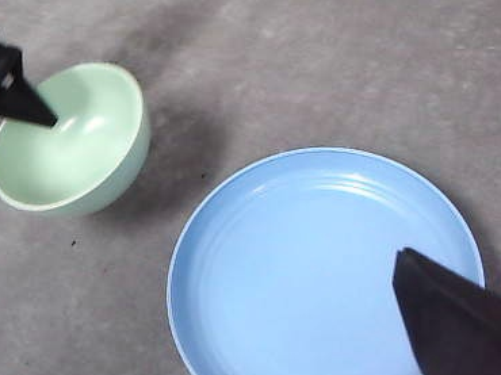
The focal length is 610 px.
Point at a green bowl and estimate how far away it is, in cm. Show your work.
Position in the image: (69, 168)
Opposite edges: (15, 207), (136, 81)
Apparent size = √((136 − 15)² + (207 − 81)²) = 175 px
Physical size ≈ 13.7 cm
Depth = focal length × physical size / apparent size = 610 × 13.7 / 175 = 47.8 cm
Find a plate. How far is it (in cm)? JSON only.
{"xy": [283, 310], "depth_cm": 40.6}
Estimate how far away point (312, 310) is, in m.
0.40
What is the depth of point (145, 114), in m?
0.47
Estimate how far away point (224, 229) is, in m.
0.45
